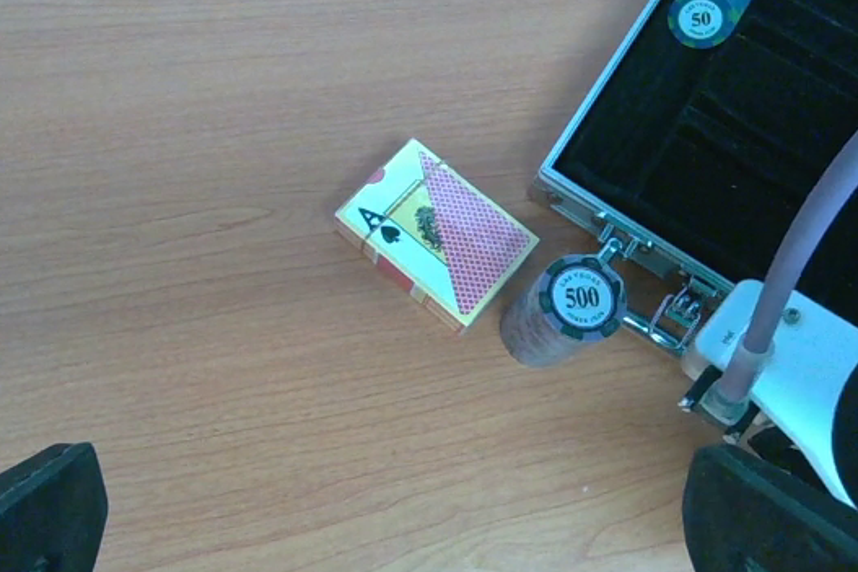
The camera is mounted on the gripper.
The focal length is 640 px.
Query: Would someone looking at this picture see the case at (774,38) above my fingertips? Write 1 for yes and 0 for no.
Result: 1
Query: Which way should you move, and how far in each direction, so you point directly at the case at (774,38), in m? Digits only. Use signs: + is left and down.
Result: [-0.237, -0.029]
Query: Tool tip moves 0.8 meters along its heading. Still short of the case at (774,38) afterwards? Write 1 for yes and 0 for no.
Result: 0
